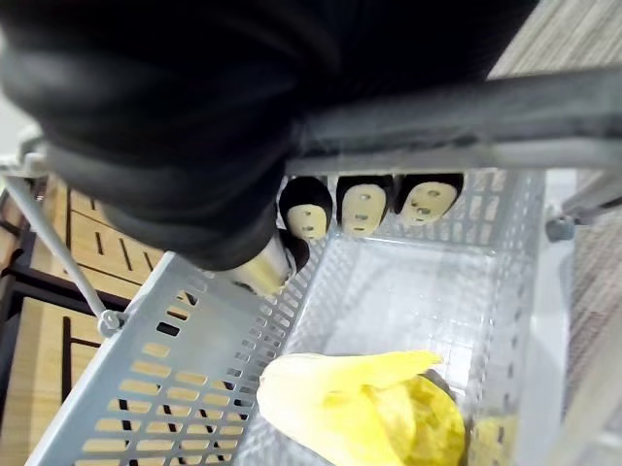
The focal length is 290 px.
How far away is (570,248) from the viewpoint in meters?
0.121

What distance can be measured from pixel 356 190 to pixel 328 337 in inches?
11.10

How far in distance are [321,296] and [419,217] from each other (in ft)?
0.915

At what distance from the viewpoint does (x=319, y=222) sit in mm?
105

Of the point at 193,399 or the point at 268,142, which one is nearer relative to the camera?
the point at 268,142

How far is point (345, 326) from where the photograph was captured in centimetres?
34.1

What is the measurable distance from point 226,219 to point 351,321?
0.297 m

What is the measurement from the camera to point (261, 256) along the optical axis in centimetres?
9.2

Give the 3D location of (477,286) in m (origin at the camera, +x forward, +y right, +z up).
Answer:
(0.305, 0.181, -0.044)

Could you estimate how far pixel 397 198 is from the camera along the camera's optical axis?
9.8 cm

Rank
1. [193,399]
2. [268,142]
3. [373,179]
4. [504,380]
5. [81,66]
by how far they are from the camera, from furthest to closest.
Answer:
[193,399] → [504,380] → [373,179] → [268,142] → [81,66]

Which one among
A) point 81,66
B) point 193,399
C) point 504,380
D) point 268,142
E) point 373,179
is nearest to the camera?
point 81,66

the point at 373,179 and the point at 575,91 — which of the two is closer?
the point at 575,91

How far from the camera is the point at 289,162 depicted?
71 millimetres

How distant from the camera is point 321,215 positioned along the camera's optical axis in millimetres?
101

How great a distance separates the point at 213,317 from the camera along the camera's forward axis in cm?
26.3

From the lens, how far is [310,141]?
0.066 meters

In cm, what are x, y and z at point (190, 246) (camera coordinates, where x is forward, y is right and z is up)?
(7.4, -2.8, 0.0)

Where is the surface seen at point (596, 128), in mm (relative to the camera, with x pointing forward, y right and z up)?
(44, 44, 18)

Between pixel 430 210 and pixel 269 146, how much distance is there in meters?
0.061

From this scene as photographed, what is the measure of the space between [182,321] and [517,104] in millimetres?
248

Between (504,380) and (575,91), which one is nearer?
(575,91)

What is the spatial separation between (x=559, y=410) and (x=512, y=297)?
0.103 meters
